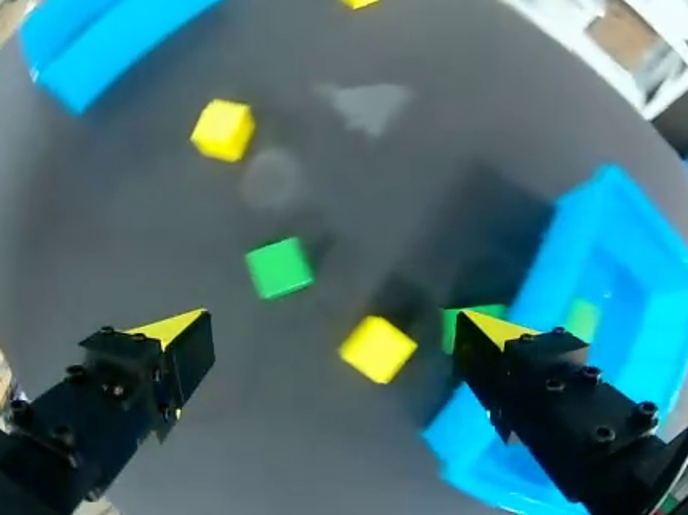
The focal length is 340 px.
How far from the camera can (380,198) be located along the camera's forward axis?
23.4 cm

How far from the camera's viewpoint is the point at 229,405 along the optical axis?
209 millimetres

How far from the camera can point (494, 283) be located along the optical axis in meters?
0.227

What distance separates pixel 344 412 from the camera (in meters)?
0.211

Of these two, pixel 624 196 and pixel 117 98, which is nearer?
pixel 624 196

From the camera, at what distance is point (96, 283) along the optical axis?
21.9 cm

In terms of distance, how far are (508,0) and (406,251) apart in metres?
1.486

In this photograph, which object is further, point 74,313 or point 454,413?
point 74,313

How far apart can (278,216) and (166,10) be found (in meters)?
0.239

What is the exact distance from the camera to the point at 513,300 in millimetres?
225

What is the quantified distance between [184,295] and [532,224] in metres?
0.264

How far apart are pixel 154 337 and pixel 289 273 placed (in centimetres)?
11.9

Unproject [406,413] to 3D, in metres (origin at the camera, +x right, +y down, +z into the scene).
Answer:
(0.041, 0.108, 0.211)

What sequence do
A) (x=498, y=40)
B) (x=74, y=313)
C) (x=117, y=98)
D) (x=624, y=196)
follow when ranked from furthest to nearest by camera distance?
(x=498, y=40) > (x=117, y=98) > (x=74, y=313) > (x=624, y=196)

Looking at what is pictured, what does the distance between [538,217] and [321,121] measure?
0.188 metres

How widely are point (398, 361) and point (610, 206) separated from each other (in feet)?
0.630

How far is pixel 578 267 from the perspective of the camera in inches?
6.46

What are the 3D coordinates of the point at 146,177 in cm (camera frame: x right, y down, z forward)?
(-16.0, -5.8, 23.3)

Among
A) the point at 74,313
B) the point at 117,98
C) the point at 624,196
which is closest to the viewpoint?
the point at 624,196

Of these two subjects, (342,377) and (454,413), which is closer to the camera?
(454,413)

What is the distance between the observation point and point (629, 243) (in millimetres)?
206

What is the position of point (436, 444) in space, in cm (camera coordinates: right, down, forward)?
(5.6, 12.0, 18.3)

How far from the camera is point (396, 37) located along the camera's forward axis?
260 mm
